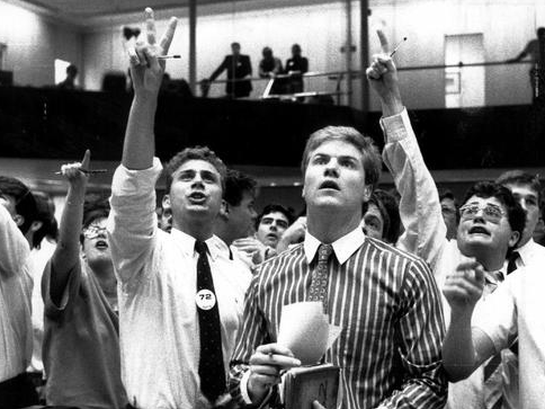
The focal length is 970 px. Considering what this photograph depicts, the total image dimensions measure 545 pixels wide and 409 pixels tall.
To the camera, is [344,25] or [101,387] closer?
[101,387]

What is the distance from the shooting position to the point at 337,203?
264 cm

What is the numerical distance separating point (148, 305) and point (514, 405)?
130 cm

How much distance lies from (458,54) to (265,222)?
571 cm

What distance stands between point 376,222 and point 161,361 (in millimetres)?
1594

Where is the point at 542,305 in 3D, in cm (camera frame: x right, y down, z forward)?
(86, 32, 306)

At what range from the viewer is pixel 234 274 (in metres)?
3.64

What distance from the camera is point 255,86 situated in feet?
38.0

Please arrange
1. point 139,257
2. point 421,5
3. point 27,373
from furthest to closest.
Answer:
point 421,5 → point 27,373 → point 139,257

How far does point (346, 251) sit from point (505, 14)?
348 inches

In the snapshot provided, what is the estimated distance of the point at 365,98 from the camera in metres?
11.4

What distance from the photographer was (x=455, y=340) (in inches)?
98.5

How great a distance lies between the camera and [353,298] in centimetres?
258

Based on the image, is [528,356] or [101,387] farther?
[101,387]

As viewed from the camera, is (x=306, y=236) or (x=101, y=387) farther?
(x=101, y=387)

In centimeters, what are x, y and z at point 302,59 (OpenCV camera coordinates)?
(37, -180, 1195)

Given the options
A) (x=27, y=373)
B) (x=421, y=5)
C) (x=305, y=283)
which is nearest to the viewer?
(x=305, y=283)

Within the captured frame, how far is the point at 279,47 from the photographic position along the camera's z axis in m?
12.1

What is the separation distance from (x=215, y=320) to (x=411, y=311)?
38.8 inches

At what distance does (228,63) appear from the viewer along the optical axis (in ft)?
39.6

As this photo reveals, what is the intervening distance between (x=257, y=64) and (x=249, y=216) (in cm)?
710

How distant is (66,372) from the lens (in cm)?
365

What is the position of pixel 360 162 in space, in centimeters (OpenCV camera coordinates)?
(25, -12, 276)
